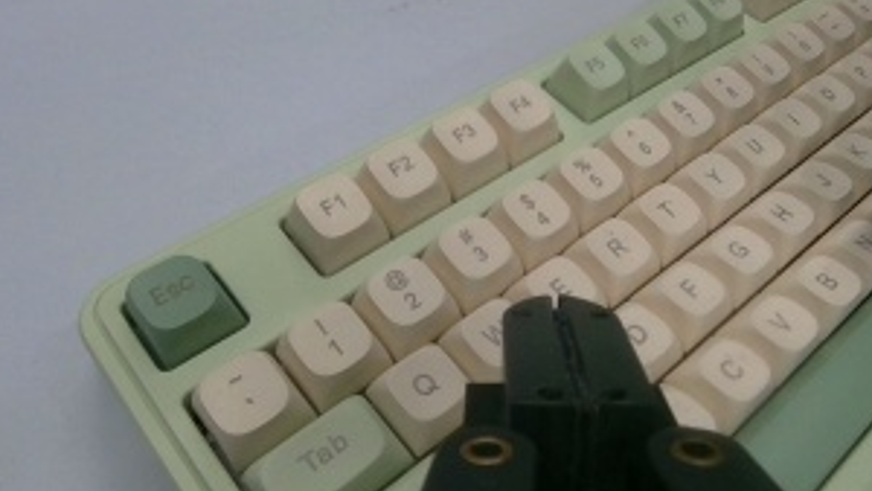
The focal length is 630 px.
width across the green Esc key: 0.018 m
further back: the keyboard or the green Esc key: the keyboard
